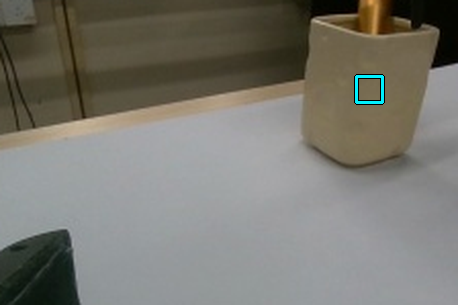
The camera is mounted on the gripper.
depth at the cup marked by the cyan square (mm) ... 335
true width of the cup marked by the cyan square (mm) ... 98
